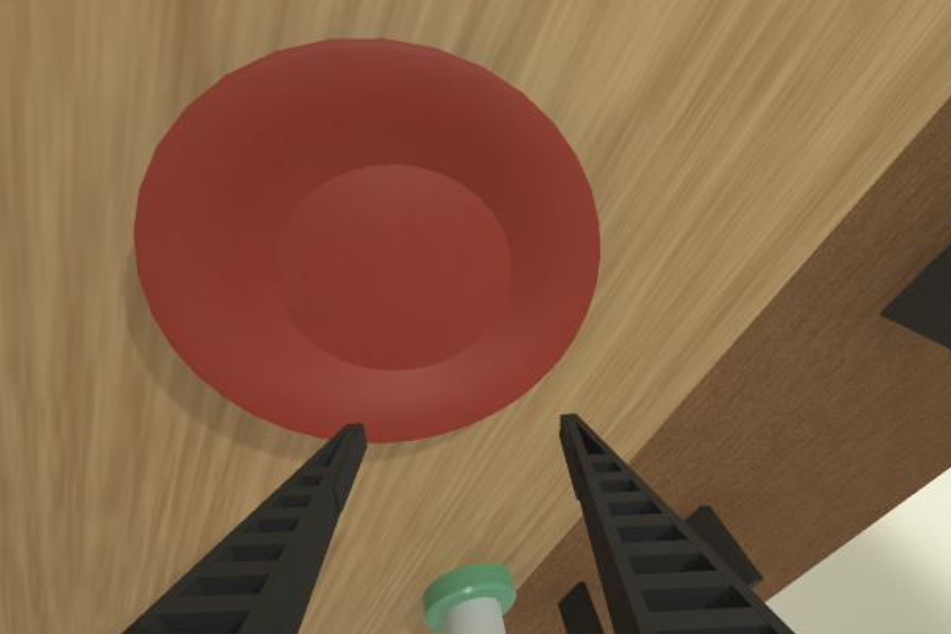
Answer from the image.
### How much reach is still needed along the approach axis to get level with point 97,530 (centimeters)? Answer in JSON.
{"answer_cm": 6.0}

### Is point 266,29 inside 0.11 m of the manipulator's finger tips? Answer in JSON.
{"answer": false}

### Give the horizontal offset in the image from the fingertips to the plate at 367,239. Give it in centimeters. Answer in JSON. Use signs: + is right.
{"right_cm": -4.5}

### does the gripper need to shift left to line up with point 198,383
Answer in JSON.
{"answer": true}

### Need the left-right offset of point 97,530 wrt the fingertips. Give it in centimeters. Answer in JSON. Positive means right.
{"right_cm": -22.6}

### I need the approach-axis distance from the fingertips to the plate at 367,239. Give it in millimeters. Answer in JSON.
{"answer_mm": 65}

